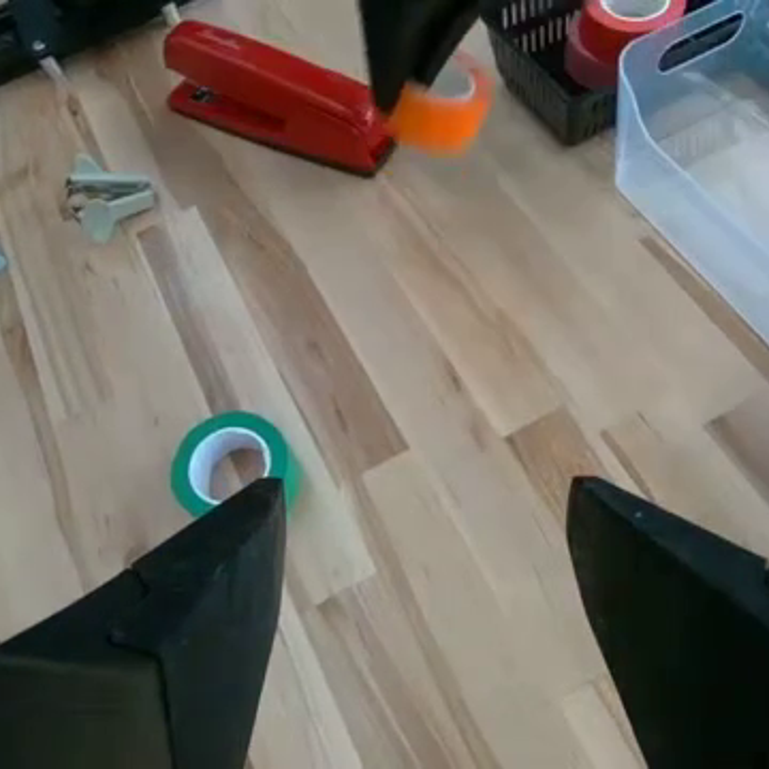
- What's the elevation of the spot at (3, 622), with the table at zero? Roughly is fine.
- Around 0 inches
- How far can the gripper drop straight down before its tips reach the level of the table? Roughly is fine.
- Around 9 inches
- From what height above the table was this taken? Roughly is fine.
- Around 14 inches
